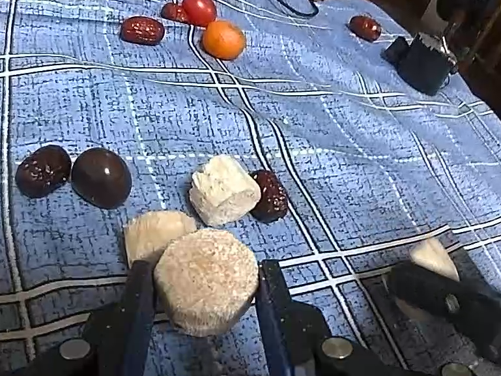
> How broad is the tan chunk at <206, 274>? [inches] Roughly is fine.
1 inch
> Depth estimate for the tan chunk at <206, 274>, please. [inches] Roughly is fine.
4 inches
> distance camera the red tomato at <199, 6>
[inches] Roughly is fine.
13 inches
